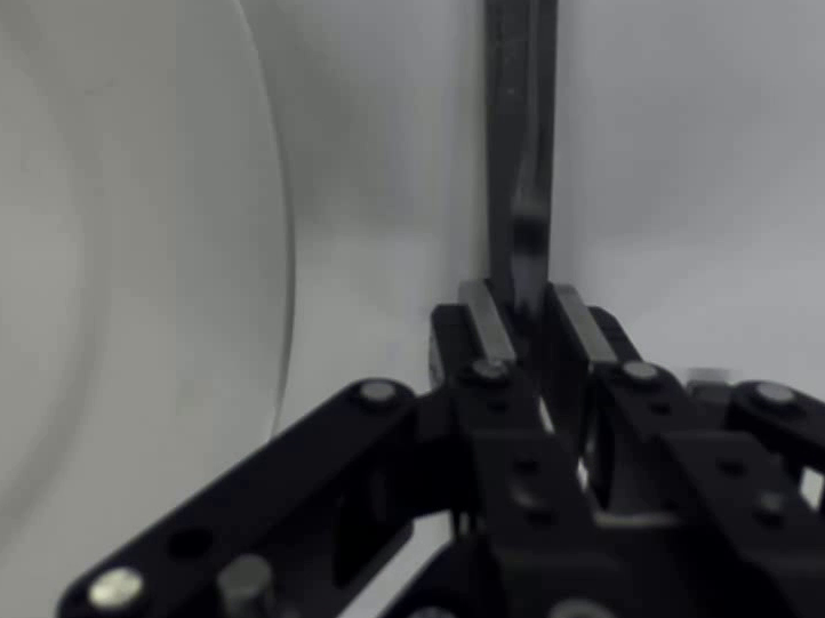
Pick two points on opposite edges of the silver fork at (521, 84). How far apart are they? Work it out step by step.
True size ≈ 1.4 cm
Endpoints: (484, 83), (555, 86)
Size in pixels = √((555 - 484)² + (86 - 83)²) = 71 px
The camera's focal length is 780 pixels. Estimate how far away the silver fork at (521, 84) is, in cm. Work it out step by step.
Depth = focal length × true size / size in pixels = 780 × 1.4 / 71 = 15.4 cm
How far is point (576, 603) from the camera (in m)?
0.071
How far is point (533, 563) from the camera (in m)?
0.077
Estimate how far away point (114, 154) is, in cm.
15.5
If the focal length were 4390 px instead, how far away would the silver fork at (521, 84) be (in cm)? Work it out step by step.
Depth = focal length × true size / size in pixels = 4390 × 1.4 / 71 = 86.6 cm
